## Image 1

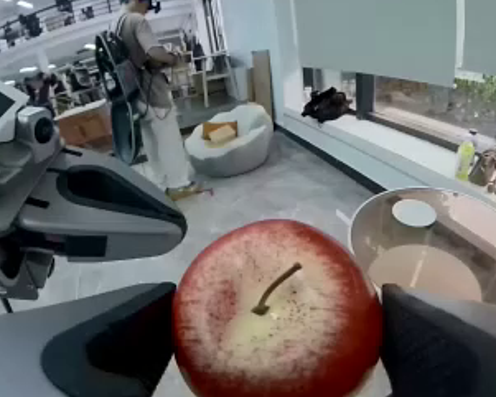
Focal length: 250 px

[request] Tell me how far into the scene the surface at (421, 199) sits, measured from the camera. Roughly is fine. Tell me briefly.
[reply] The depth is 90 cm.
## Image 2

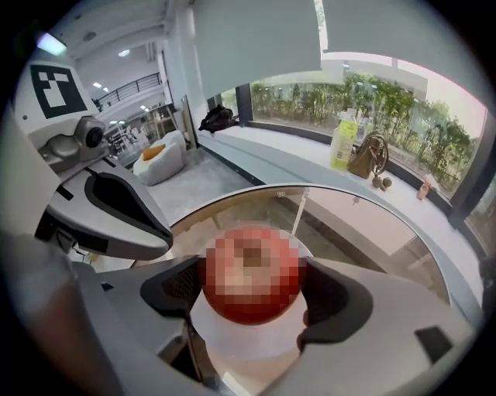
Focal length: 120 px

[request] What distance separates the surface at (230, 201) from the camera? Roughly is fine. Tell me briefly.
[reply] 24 cm.
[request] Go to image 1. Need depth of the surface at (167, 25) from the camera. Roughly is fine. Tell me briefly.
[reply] Around 643 cm.
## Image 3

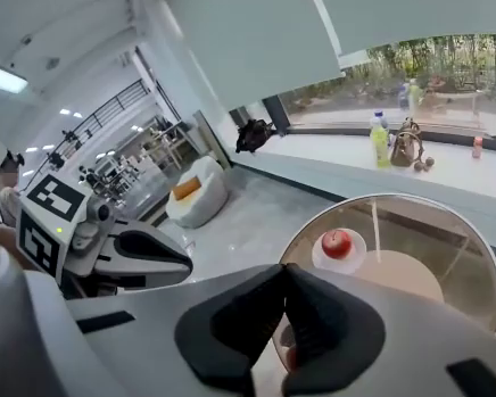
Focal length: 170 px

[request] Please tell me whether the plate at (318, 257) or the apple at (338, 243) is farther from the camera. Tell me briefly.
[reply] The plate is farther.
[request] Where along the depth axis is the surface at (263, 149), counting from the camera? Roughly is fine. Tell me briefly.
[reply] Its depth is about 161 cm.
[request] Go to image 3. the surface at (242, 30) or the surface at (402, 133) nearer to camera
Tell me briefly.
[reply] That would be the surface at (402, 133).
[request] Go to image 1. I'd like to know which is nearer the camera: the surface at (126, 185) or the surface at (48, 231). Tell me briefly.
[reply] That's the surface at (48, 231).
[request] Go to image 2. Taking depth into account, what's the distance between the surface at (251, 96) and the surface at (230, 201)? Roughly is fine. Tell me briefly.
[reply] I'd say 134 cm.
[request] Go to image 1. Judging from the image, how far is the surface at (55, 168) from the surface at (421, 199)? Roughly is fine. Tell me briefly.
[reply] Close to 114 cm.
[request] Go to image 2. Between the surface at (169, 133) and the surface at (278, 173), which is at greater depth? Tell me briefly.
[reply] The surface at (169, 133) is more distant.
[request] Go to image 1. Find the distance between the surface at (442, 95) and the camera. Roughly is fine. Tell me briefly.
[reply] Looks like 128 cm.
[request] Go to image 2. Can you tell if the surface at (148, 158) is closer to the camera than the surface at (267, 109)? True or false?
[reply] False.
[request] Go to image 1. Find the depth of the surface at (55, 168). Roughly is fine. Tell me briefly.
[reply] Looks like 16 cm.
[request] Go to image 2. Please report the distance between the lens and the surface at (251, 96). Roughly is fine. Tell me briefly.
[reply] 101 cm or so.
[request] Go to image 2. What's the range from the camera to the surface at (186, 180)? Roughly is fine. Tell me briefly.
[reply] Its depth is about 134 cm.
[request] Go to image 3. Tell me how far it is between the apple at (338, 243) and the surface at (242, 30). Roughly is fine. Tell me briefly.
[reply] I'd say 151 cm.
